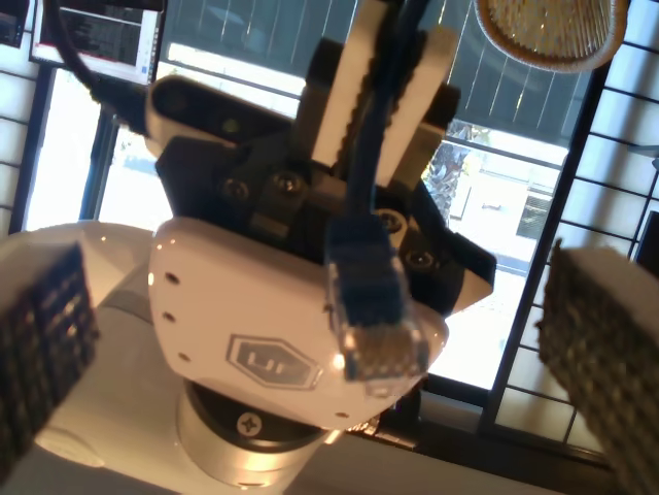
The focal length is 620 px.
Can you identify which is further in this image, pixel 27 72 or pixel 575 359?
pixel 27 72

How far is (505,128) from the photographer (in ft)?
7.95

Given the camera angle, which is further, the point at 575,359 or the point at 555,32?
the point at 555,32

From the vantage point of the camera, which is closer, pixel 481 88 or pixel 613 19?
pixel 613 19

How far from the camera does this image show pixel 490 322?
7.402 ft

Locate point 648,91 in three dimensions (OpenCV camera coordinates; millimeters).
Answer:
(1056, -526, 2081)

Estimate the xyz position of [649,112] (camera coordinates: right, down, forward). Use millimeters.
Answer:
(1067, -458, 2096)

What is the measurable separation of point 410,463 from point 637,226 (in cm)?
111.8

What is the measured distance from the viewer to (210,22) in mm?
2415

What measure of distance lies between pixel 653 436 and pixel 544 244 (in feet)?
7.21

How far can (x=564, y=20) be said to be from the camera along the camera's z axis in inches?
83.03

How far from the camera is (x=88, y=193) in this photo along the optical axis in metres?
2.57

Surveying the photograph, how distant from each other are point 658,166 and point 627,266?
2239 millimetres

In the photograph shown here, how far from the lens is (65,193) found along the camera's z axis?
2.58 metres

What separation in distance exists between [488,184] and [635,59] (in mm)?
622

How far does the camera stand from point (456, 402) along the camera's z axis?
2.25 m

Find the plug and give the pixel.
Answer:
[373, 309]

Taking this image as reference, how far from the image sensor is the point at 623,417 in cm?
11.4
